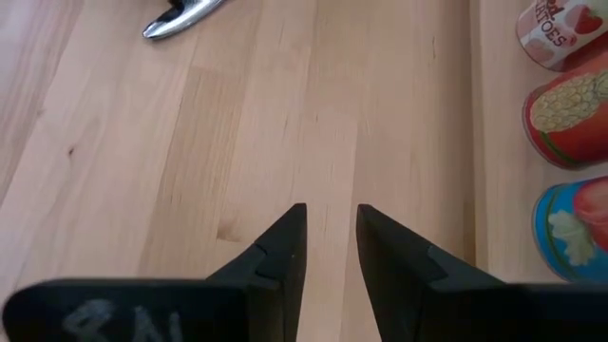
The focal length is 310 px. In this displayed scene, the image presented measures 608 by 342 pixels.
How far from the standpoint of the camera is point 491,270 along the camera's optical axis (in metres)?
0.192

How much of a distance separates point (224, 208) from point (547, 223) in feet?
0.695

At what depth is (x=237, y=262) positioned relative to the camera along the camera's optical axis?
6.6 centimetres

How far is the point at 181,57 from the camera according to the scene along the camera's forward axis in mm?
249

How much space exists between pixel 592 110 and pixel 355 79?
0.158 meters

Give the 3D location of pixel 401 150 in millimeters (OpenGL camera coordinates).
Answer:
(81, 17, -255)

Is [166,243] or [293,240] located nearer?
[293,240]

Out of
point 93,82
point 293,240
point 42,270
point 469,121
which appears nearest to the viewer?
point 293,240

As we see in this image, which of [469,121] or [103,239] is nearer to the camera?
[103,239]

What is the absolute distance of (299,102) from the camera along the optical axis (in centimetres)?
25.4

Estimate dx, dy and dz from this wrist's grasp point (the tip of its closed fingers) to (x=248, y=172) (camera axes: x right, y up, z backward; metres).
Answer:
(-0.052, 0.017, -0.123)

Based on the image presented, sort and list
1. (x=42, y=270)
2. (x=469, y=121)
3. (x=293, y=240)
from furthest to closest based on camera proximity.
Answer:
1. (x=469, y=121)
2. (x=42, y=270)
3. (x=293, y=240)

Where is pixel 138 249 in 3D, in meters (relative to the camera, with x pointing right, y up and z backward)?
(-0.111, -0.053, -0.207)

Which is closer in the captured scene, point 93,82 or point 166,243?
point 166,243

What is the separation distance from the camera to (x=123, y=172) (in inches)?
8.63

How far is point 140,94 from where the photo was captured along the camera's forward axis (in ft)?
0.775

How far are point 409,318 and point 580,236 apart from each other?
0.560ft

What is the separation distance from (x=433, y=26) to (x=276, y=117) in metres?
0.181

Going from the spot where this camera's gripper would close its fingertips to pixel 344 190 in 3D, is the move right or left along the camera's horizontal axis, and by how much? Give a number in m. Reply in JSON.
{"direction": "right", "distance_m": 0.021}

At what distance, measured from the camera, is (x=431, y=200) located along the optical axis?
24.7 centimetres

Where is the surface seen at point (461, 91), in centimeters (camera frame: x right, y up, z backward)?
(14.3, 7.2, -27.9)

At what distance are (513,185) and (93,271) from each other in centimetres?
28.5

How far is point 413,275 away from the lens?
0.063 m

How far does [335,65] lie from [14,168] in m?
0.250

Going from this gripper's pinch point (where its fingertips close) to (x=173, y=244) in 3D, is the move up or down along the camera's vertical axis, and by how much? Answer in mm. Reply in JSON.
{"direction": "down", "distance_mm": 32}

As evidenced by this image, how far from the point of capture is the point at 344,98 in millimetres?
260

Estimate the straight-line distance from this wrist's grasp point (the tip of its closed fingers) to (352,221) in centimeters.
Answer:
12.9
